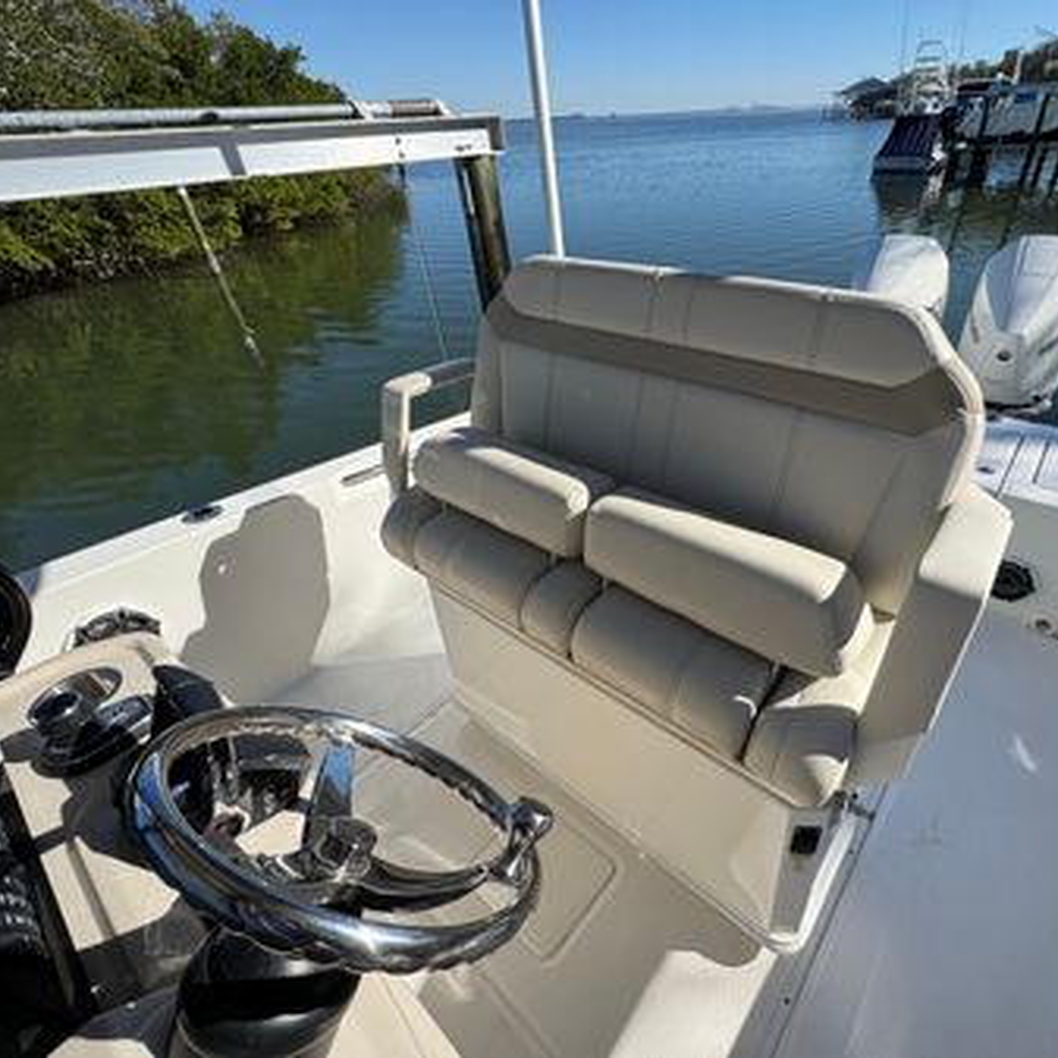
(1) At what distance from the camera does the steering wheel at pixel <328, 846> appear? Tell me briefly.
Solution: About 74 cm from the camera.
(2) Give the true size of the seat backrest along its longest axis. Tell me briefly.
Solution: around 96 cm
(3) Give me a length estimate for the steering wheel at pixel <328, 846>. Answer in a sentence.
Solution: It's 38 cm long.
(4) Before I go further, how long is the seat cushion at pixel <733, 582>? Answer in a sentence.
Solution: It comes to about 50 cm.
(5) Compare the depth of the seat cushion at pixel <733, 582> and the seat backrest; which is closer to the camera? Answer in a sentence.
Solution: The seat cushion is closer.
